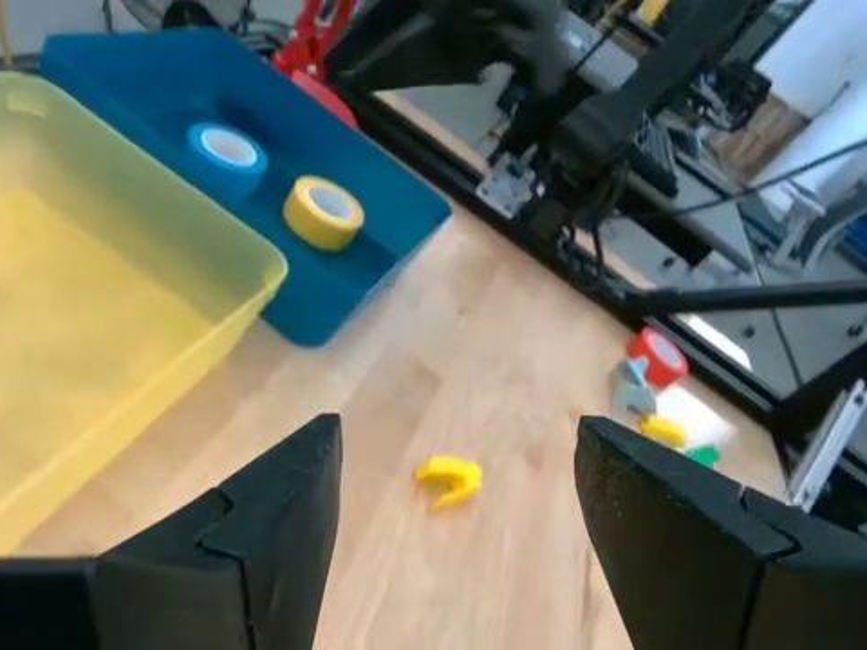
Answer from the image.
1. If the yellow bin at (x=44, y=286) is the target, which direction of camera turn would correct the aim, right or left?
left
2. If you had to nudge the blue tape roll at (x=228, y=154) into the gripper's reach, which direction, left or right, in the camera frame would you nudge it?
right
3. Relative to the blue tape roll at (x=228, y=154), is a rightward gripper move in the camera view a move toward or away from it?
away from
